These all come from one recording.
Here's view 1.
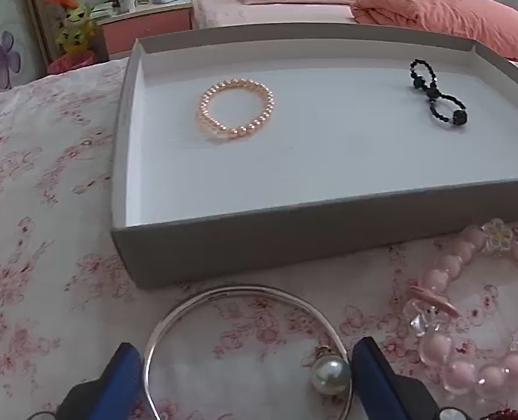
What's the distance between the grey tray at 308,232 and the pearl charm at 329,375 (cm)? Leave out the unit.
5.1
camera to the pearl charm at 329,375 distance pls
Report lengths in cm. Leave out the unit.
10.8
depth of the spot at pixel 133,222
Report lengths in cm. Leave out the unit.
14.3
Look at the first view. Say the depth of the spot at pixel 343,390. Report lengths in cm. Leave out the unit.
10.8
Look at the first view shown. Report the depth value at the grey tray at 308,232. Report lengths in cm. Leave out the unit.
13.0
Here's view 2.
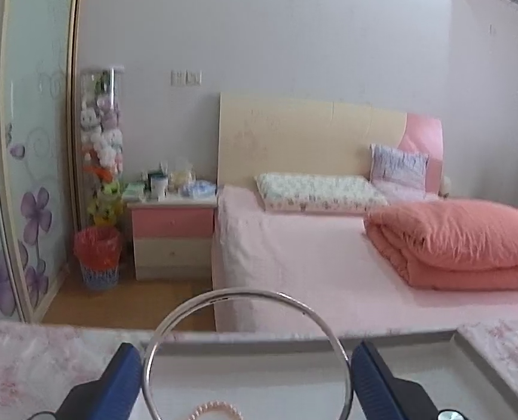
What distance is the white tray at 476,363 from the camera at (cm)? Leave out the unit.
29.7
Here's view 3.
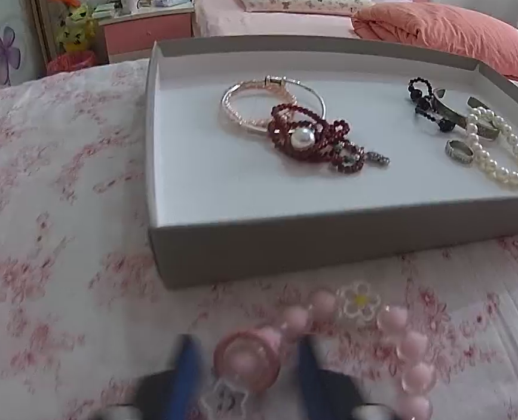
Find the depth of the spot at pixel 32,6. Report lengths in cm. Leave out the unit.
151.8
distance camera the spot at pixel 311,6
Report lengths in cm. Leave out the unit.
154.4
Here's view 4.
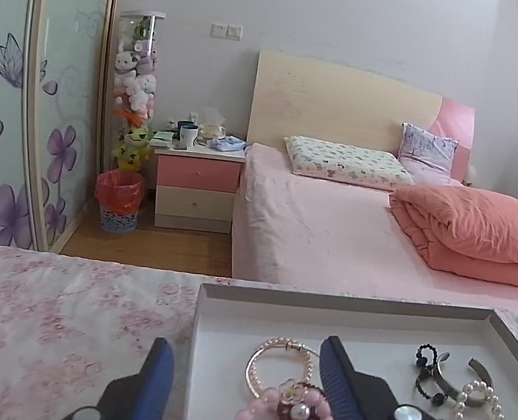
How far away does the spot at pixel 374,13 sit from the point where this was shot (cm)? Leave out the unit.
192.9
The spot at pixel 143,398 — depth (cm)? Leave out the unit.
7.8
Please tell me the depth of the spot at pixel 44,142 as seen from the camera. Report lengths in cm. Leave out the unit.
135.3
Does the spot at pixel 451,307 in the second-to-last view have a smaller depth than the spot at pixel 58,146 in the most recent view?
yes
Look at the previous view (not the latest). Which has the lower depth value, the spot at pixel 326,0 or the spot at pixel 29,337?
spot at pixel 29,337
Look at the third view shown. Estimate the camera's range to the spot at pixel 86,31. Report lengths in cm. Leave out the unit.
160.8
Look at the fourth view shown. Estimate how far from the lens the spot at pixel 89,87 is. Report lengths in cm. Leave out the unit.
177.2
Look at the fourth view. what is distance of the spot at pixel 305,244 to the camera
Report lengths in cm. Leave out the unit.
116.6
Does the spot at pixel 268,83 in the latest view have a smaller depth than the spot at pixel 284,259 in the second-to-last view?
no
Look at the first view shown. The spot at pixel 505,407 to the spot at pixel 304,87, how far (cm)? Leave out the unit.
22.8
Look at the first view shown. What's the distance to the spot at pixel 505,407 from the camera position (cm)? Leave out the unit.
9.9
